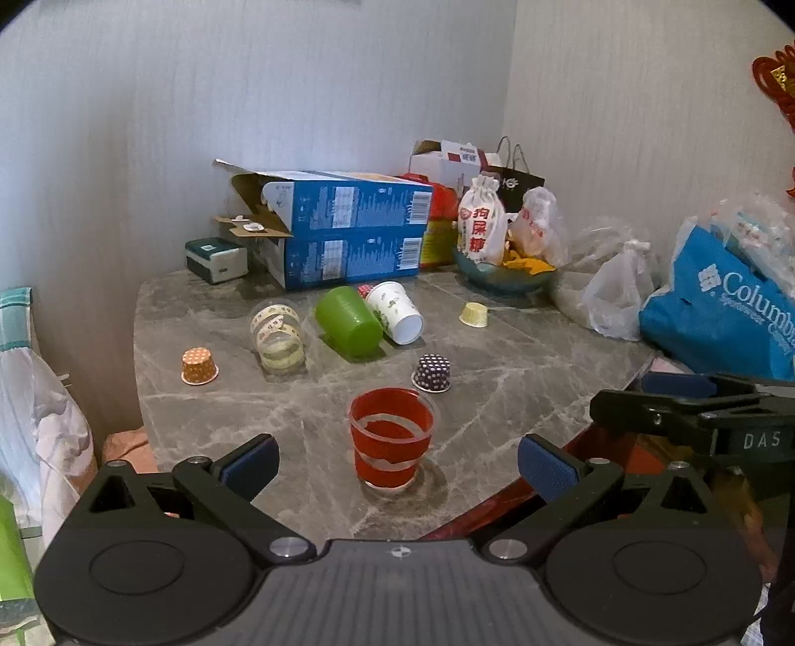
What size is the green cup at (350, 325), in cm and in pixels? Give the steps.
Real size ~ 10.1 cm
Endpoints: (327, 292), (370, 353)
Apparent size = sqrt((370 - 327)**2 + (353 - 292)**2) = 75 px
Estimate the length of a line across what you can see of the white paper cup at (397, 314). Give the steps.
Real size ~ 9.9 cm
Endpoints: (377, 284), (415, 339)
Apparent size = sqrt((415 - 377)**2 + (339 - 284)**2) = 67 px
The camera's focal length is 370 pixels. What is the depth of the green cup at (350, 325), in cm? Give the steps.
Depth = focal length * real size / apparent size = 370 * 10.1 / 75 = 49.8 cm
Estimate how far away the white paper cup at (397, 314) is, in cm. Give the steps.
Depth = focal length * real size / apparent size = 370 * 9.9 / 67 = 54.7 cm
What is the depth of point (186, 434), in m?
0.325
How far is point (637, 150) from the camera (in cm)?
76.6
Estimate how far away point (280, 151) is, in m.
0.731
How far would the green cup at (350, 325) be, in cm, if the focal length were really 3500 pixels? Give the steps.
Depth = focal length * real size / apparent size = 3500 * 10.1 / 75 = 471.3 cm
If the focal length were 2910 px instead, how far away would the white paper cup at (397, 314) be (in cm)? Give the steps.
Depth = focal length * real size / apparent size = 2910 * 9.9 / 67 = 430.0 cm
